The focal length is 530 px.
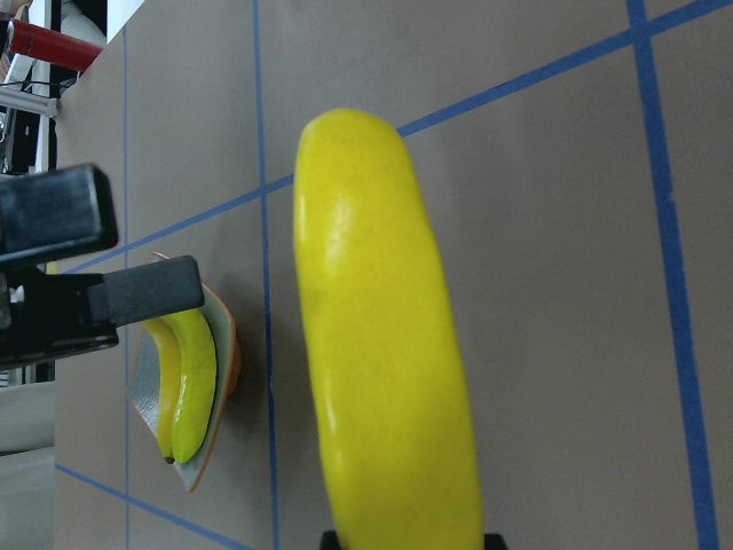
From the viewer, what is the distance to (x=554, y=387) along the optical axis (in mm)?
344

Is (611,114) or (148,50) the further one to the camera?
(148,50)

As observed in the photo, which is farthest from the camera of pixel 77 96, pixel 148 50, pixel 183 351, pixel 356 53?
pixel 77 96

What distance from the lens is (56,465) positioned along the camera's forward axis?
110.9 centimetres

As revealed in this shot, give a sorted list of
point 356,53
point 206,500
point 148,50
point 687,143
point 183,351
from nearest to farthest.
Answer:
point 687,143
point 356,53
point 183,351
point 206,500
point 148,50

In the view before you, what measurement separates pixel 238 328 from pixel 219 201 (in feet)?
0.545

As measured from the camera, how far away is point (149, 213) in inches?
32.16

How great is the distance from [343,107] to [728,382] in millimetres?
380

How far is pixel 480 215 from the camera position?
1.282 feet

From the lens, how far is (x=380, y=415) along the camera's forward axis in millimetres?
117

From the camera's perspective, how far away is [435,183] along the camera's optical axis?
0.422 m

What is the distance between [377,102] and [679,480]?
36.2 centimetres

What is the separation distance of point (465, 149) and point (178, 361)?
1.281 feet

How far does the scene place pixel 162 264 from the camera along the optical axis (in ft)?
0.715

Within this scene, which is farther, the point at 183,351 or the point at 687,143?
the point at 183,351

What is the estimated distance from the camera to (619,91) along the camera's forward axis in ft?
1.061

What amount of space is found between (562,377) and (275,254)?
336 mm

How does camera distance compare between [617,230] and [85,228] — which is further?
[617,230]

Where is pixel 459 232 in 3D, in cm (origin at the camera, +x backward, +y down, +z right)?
(-40.3, -3.1, 7.1)

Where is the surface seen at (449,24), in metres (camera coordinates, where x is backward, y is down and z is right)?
(-0.418, -0.197, 0.066)

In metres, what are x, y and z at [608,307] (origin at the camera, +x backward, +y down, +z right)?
(-0.322, 0.021, 0.148)

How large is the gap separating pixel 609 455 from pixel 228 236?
1.578ft

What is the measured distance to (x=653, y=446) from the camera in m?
0.301
